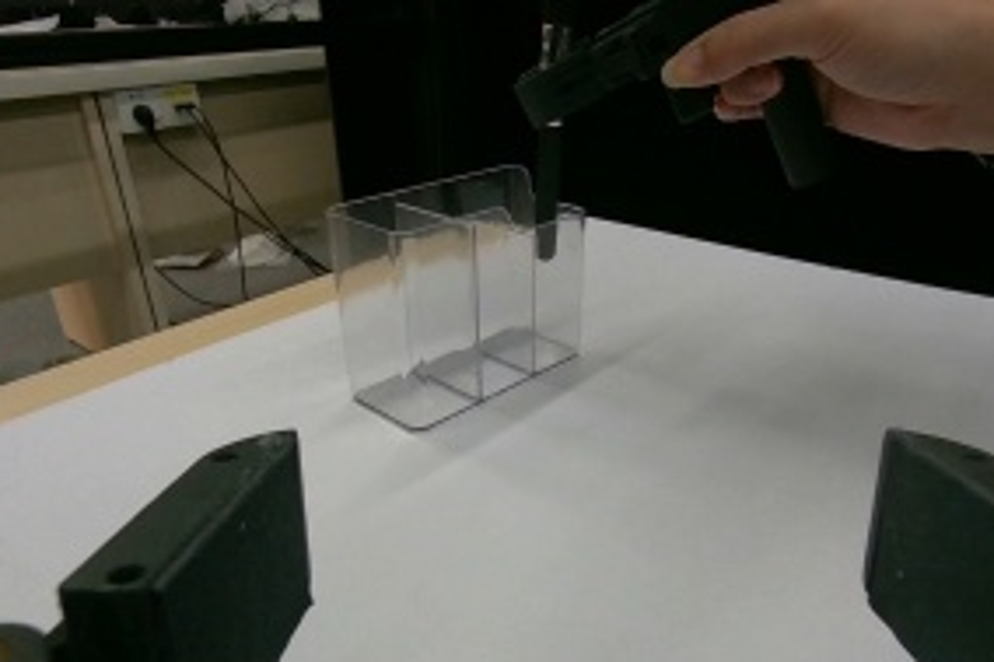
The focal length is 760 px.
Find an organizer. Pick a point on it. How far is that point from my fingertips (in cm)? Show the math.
Where the fingertips would meet: at (592, 470), depth ≈ 11.4 cm
Organizer: at (460, 274), depth ≈ 35.3 cm
Forward = object depth - fingertip depth = 35.3 - 11.4 = 23.9 cm
Right of the fingertips ≈ -4.1 cm
Down from the fingertips ≈ -7.5 cm
Straight-line distance = √(forward² + right² + down²) = √(23.9² + (-4.1)² + (-7.5)²) = 25.4 cm
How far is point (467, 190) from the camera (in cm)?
41.1
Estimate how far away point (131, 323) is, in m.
1.700
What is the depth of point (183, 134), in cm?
158.5
